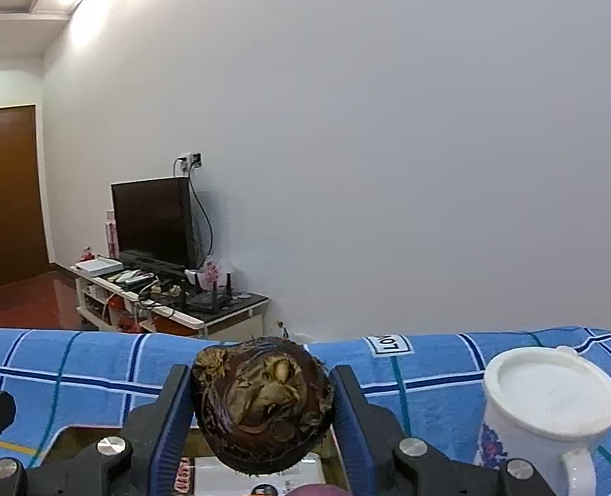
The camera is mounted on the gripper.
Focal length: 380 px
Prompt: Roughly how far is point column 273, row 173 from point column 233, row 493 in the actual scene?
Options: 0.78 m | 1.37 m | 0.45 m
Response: 1.37 m

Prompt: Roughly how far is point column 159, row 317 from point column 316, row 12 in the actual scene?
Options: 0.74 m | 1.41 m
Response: 1.41 m

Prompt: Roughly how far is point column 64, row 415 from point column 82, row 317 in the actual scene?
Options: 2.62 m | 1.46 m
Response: 2.62 m

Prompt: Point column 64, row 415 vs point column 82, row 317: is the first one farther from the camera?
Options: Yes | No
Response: No

